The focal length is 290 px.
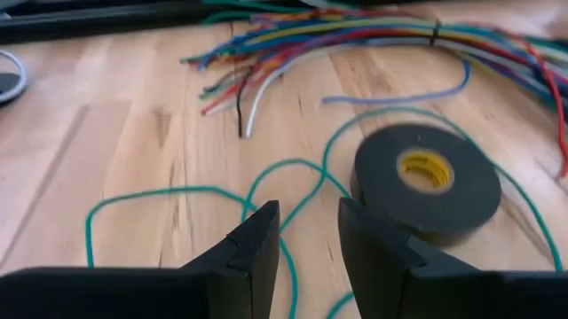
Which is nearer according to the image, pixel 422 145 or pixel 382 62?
pixel 422 145

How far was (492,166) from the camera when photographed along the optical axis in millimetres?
159

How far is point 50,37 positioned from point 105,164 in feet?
0.722

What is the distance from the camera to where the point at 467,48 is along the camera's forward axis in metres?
0.246

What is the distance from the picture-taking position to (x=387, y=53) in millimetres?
267

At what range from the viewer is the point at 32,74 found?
0.269m

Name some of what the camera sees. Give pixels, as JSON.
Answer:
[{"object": "teal-green cord", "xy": [178, 190]}, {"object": "black tape ring", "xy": [426, 181]}]

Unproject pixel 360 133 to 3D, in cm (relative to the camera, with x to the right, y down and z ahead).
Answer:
(5.3, -2.1, 20.4)

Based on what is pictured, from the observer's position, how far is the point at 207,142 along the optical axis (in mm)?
204

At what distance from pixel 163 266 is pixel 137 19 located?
280 mm

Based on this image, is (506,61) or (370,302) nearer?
(370,302)

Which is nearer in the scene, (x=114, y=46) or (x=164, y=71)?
(x=164, y=71)

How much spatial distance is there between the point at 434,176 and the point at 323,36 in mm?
171

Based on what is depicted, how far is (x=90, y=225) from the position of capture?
166 mm

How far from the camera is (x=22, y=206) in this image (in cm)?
17.6

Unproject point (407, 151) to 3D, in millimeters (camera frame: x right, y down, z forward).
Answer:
(71, -7, 167)

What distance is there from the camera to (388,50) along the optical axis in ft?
0.883

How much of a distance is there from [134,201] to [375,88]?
0.197 m
